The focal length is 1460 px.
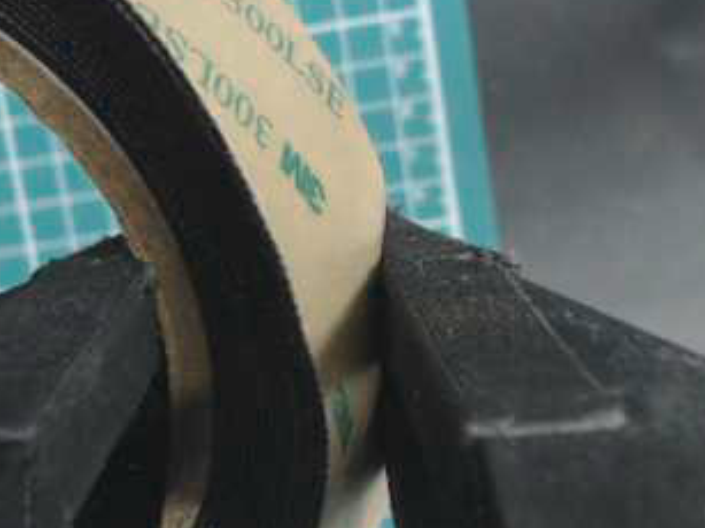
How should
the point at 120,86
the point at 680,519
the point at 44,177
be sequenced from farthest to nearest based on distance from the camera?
the point at 44,177 → the point at 120,86 → the point at 680,519

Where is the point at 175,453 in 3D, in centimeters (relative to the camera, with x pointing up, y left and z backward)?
(-1.7, 1.6, -13.2)

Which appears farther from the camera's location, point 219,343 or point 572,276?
point 572,276

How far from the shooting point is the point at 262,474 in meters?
0.129

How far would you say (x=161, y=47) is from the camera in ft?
0.366

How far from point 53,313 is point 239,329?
0.017m

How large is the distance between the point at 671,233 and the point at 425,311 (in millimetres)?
253

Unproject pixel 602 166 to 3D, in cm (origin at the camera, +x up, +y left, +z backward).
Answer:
(2.3, -5.9, -35.3)

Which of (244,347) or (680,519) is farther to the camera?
(244,347)

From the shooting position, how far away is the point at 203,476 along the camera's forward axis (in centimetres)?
13.1

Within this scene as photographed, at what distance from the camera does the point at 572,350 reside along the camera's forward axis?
0.347ft

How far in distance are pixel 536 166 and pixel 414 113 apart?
0.033 meters

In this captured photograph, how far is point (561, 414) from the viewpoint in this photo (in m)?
0.091

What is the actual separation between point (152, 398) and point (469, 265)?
0.099 ft

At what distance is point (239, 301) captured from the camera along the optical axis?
0.121 m

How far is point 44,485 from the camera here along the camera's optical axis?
0.299 ft

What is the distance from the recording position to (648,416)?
94 millimetres

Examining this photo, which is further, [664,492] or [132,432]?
[132,432]

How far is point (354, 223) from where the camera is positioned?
0.132 meters

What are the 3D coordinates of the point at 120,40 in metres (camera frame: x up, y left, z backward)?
(0.017, 0.018, -0.112)

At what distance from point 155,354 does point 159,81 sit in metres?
0.026

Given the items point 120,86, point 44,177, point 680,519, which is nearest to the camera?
point 680,519

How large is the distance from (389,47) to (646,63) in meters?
0.062
